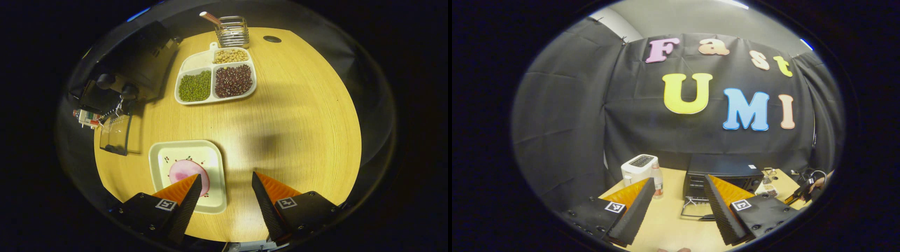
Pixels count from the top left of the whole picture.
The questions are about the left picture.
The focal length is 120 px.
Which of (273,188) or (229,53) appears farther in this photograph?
(229,53)

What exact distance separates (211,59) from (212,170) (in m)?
0.237

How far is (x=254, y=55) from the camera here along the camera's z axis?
191 mm

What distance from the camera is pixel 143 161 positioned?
207 mm

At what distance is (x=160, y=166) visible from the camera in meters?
0.192

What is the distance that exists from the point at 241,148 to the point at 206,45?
311 millimetres

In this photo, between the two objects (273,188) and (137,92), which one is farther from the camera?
(137,92)

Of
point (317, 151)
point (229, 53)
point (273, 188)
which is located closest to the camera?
point (273, 188)

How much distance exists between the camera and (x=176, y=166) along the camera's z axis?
17.2cm

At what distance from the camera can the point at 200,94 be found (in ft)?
0.602

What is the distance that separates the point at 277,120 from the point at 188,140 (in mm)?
143

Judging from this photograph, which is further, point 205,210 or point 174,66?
point 174,66

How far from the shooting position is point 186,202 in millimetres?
75

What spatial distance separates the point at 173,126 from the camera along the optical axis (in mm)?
199

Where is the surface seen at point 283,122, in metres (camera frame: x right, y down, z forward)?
(0.090, -0.010, 0.156)

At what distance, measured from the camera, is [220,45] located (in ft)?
0.643

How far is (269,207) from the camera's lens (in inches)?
2.56

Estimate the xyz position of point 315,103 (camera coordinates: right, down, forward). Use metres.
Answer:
(0.160, -0.049, 0.146)

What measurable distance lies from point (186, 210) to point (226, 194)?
3.98 inches

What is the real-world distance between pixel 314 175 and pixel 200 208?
0.213m

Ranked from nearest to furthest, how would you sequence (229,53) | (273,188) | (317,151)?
(273,188)
(317,151)
(229,53)

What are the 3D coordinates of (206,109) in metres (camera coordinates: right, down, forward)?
(-0.031, -0.036, 0.187)

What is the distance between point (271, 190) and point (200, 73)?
0.783 ft
